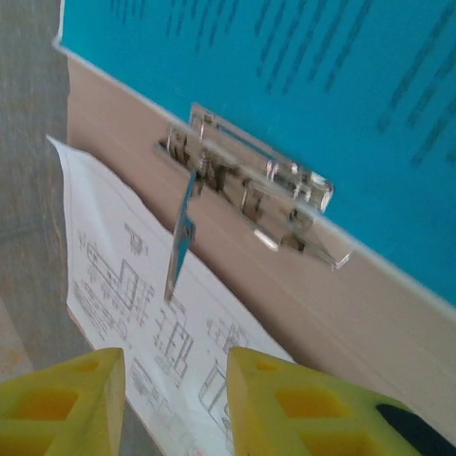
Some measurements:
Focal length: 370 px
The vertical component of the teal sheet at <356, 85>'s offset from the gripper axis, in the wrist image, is 2.4 in up.
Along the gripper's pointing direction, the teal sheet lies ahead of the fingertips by 1.8 in.
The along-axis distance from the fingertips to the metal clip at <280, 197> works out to 2.5 in.
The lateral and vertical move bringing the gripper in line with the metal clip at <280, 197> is 1.6 in right and 0.8 in up.
